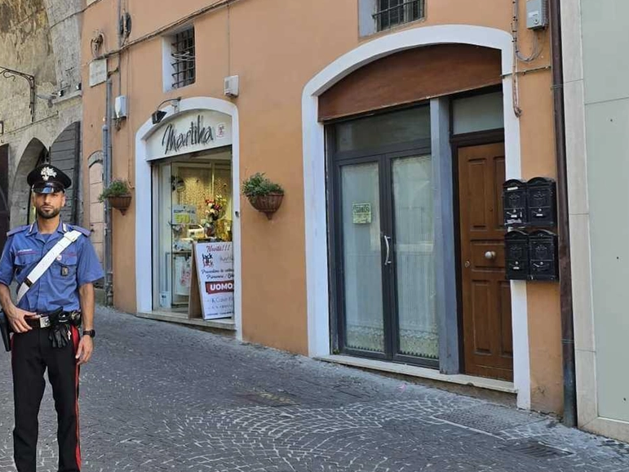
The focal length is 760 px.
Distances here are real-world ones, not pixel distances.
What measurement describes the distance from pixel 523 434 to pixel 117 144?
857cm

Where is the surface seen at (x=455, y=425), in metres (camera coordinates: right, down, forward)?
(1.07, 1.46, 6.00)

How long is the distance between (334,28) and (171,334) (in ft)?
14.7

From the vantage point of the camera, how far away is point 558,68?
20.3 feet

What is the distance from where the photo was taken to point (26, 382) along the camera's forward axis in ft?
12.6

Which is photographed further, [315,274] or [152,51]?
[152,51]

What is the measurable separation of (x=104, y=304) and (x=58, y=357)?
9.30m

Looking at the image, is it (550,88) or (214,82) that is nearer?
(550,88)

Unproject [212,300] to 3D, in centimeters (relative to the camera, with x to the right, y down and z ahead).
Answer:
(-142, 89, 1053)

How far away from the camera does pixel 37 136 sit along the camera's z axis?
54.0ft

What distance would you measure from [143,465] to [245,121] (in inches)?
221

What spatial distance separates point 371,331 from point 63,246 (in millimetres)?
4874

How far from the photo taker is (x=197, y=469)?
4.63 metres

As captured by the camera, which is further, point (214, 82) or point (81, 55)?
point (81, 55)

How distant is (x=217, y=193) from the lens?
1162 centimetres

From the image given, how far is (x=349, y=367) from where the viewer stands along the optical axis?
8138mm

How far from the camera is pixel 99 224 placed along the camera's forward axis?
43.3 feet

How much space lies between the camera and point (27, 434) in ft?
12.6

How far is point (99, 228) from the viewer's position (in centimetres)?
1318

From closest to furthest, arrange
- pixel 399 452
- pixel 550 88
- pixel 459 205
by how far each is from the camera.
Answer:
pixel 399 452 < pixel 550 88 < pixel 459 205

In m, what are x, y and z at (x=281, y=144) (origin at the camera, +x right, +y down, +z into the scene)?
(-0.40, -1.07, 8.97)

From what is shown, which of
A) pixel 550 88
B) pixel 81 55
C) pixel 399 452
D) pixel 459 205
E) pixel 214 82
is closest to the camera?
pixel 399 452

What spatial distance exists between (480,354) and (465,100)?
2.40 meters
